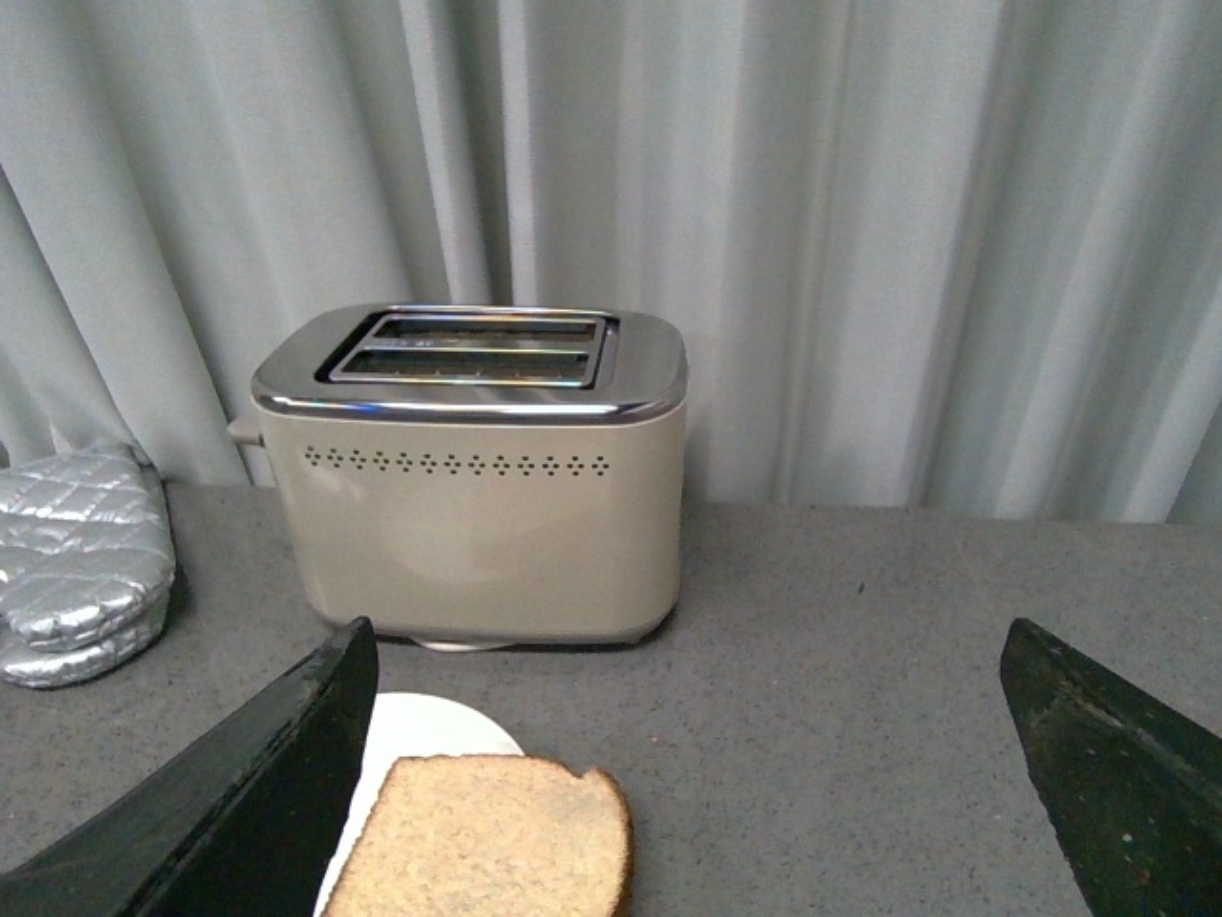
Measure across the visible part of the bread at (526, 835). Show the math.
Physical span ≈ 13.1 cm
Edges: (361, 835), (631, 835)
Span in the image = 631 − 361 = 270 px
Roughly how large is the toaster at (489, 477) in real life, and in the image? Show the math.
Physical span ≈ 23.3 cm
Edges: (274, 473), (680, 481)
Span in the image = √((680 − 274)² + (481 − 473)²) = 406 px
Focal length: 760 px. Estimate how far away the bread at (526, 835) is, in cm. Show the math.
Depth = focal length × physical span ÷ span in the image = 760 × 13.1 ÷ 270 = 36.9 cm
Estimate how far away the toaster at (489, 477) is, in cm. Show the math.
Depth = focal length × physical span ÷ span in the image = 760 × 23.3 ÷ 406 = 43.6 cm
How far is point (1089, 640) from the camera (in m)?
0.496
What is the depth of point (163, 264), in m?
0.584
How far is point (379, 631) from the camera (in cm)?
49.0
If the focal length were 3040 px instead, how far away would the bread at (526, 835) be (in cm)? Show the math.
Depth = focal length × physical span ÷ span in the image = 3040 × 13.1 ÷ 270 = 147.5 cm
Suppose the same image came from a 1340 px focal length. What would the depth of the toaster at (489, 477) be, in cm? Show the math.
Depth = focal length × physical span ÷ span in the image = 1340 × 23.3 ÷ 406 = 76.9 cm
